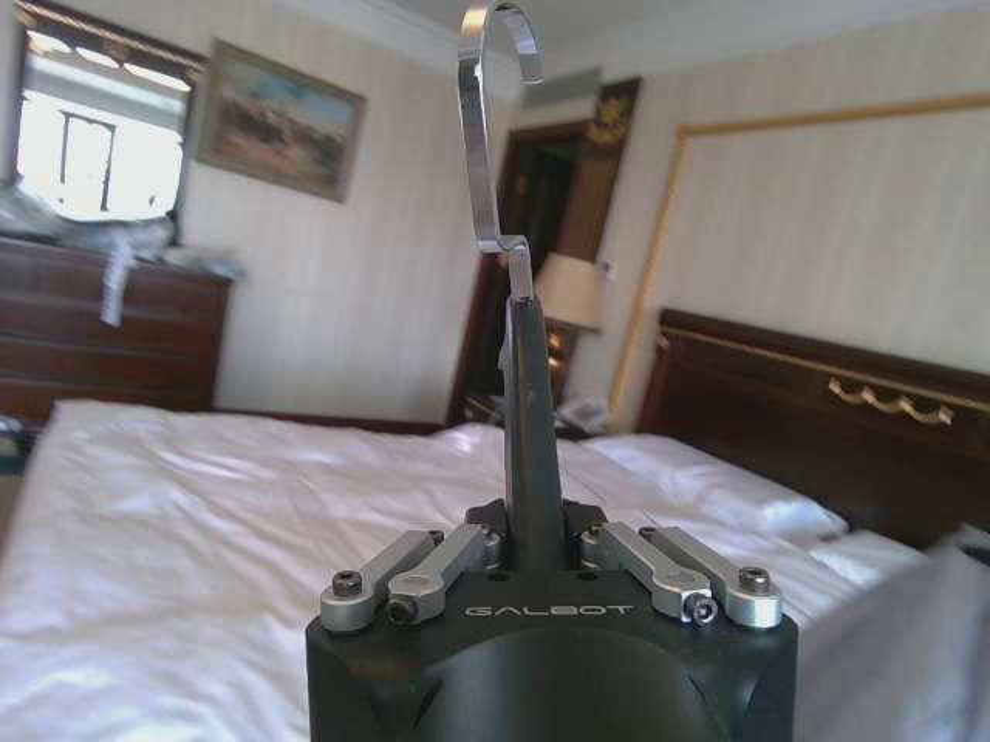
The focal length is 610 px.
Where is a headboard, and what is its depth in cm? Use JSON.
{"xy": [874, 433], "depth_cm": 189.9}
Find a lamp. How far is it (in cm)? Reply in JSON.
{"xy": [568, 282], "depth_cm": 284.9}
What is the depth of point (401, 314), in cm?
398.0
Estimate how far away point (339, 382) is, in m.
3.88
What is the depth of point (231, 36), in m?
3.11
